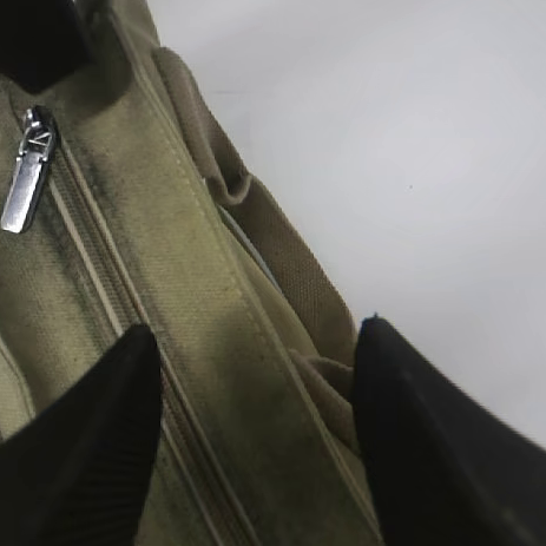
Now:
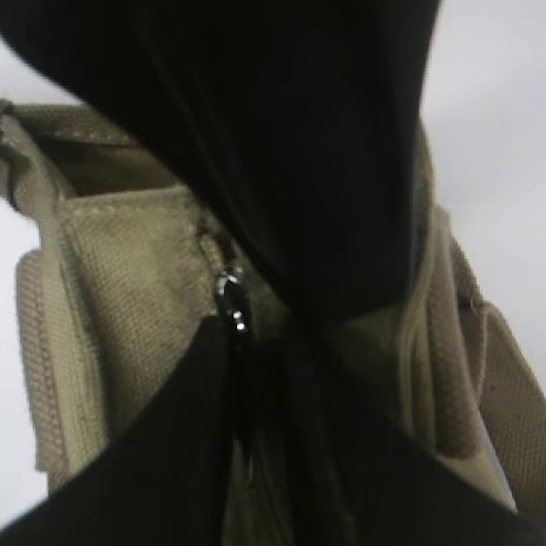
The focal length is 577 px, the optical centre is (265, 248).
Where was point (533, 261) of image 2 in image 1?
[334, 170]
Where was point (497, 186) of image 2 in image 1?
[300, 116]
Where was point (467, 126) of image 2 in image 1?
[272, 70]
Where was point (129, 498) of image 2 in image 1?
on the gripper
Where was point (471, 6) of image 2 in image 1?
out of view
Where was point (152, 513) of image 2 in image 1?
on the gripper
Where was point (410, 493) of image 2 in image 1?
on the gripper
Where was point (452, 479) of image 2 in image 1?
on the gripper
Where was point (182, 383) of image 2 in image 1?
on the gripper
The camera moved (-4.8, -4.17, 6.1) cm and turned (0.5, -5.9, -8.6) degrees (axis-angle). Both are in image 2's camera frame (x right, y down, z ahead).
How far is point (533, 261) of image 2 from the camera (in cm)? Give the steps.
Same point in image 1: (334, 170)
Lens distortion: small
Without the rotation = (334, 170) rotated by (-0.5, 5.9, 8.6) degrees = (406, 190)
Parallax in x = 406 − 533 = -127 px
Pixels from centre = 406 − 265 = 141 px
Depth = (focal length × move right − pixels from centre × move ahead) ÷ parallax = (577 × (-4.8) − 141 × 6.1) ÷ (-127) = (-2769.6 − 860.1) ÷ (-127) = -3629.7 ÷ (-127) = 28.6 cm
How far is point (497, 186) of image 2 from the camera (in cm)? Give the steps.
Same point in image 1: (300, 116)
Lens distortion: small
Without the rotation = (300, 116) rotated by (-0.5, 5.9, 8.6) degrees = (379, 131)
Parallax in x = 379 − 497 = -118 px
Pixels from centre = 379 − 265 = 114 px
Depth = (focal length × move right − pixels from centre × move ahead) ÷ parallax = (577 × (-4.8) − 114 × 6.1) ÷ (-118) = (-2769.6 − 695.4) ÷ (-118) = -3465 ÷ (-118) = 29.4 cm
